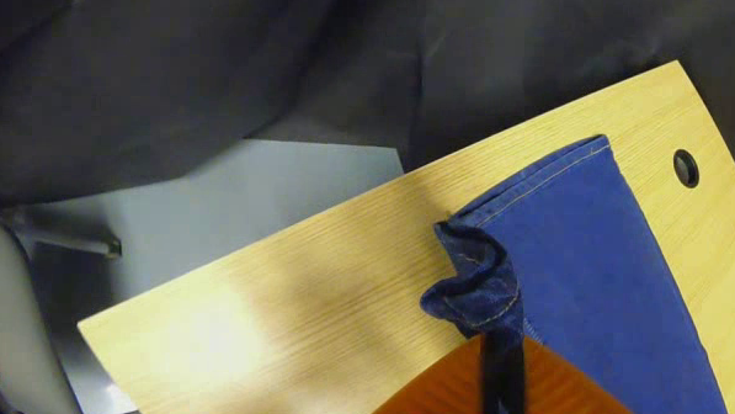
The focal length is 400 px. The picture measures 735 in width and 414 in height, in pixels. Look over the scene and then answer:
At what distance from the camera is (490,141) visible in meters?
0.325

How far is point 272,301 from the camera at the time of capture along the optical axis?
0.269 m

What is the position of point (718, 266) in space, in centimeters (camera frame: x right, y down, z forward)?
(43.7, 10.4, 35.3)

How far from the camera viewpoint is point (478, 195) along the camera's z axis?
12.34 inches

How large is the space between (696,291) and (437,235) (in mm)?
341

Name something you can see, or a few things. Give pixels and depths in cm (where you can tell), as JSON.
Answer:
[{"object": "bunched cuff", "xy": [473, 282]}, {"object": "wooden table", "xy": [271, 339], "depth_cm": 26.3}]

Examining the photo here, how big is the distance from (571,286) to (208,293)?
0.295 metres

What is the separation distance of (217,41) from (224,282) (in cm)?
40.5

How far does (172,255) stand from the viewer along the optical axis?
984mm

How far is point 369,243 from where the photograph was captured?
289 millimetres

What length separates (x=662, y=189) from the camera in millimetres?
359

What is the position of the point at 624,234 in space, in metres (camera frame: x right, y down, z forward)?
(0.250, 0.037, 0.328)

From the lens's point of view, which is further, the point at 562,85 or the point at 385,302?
the point at 562,85

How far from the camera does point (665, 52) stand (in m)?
0.435

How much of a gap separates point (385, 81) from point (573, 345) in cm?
69.1

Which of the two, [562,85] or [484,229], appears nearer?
[484,229]

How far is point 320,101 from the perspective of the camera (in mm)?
887

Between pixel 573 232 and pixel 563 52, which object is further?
pixel 563 52
